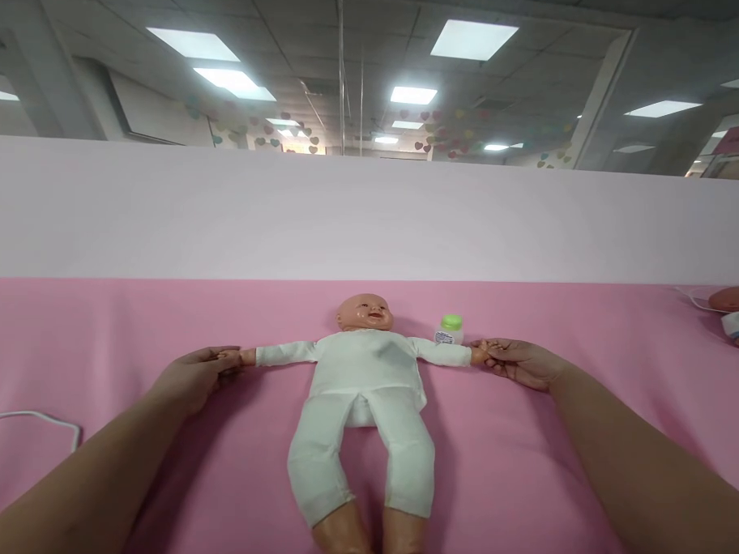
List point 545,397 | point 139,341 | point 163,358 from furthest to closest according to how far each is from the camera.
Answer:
point 139,341 → point 163,358 → point 545,397

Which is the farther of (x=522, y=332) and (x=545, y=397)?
(x=522, y=332)

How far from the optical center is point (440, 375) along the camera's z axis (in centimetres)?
44.6

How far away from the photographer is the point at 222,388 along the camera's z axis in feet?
1.371

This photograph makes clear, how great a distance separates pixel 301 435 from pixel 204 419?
16.3 cm

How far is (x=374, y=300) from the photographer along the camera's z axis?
0.529 meters

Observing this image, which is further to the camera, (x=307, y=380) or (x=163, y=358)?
(x=163, y=358)

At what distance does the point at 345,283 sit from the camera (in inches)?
31.43

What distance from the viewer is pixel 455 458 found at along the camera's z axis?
1.013 ft

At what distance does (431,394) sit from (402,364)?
0.082 metres

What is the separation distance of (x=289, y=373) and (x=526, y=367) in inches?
15.73

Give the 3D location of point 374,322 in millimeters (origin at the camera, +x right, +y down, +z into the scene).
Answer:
(11, 115, 485)

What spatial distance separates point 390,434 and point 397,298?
0.475m

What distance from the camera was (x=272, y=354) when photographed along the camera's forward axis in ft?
1.506

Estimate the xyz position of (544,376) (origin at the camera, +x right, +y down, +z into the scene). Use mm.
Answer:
(276, 208, 383)

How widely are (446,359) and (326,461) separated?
0.254 meters

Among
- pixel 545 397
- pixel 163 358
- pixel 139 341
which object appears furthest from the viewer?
pixel 139 341

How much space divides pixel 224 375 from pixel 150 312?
0.391 m

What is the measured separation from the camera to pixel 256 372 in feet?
1.472

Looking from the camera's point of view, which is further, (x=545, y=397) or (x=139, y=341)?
(x=139, y=341)

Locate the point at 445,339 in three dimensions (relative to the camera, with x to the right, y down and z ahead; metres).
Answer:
(0.155, 0.167, 0.502)

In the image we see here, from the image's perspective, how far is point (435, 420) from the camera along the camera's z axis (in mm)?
365

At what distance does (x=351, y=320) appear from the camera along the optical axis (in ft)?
1.614
